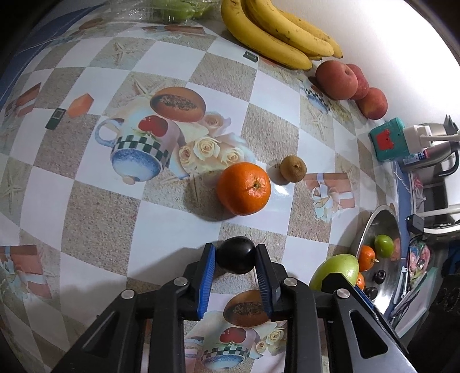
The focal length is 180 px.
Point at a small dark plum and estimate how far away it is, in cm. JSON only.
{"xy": [236, 255], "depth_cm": 11.4}
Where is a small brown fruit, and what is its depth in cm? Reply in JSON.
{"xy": [293, 168], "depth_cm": 14.8}
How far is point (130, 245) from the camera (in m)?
0.115
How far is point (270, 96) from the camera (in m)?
0.173
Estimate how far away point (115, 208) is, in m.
0.113
